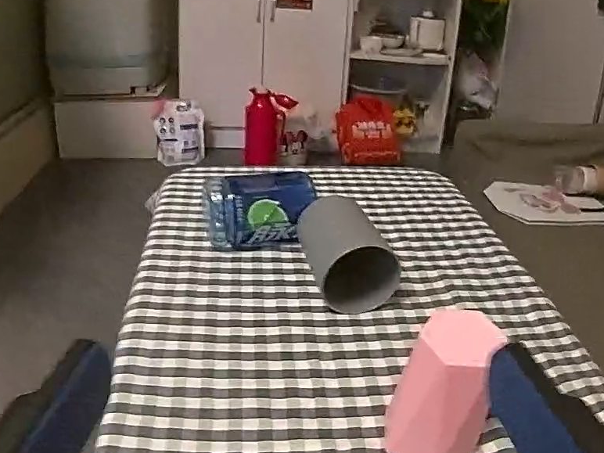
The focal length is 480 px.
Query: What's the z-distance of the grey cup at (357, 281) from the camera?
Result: Roughly 44.2 cm
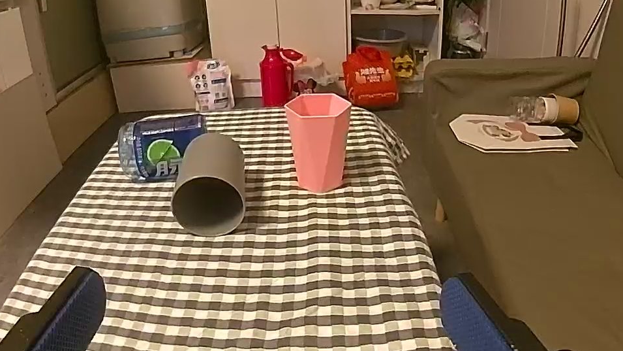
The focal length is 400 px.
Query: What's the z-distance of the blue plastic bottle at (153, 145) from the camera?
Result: Roughly 46.2 cm
